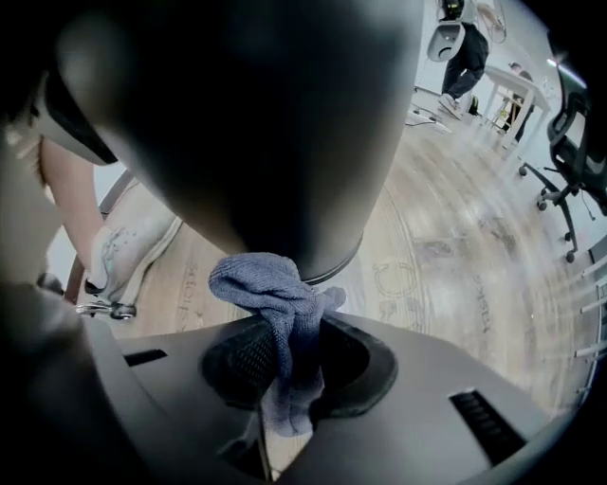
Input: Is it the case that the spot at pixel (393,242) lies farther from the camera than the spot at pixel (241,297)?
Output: Yes.
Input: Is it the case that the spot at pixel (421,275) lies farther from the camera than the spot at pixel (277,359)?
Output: Yes.
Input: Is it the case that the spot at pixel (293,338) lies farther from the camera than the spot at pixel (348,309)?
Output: No.
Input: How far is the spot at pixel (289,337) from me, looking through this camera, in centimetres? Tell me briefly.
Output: 8.3 cm from the camera.
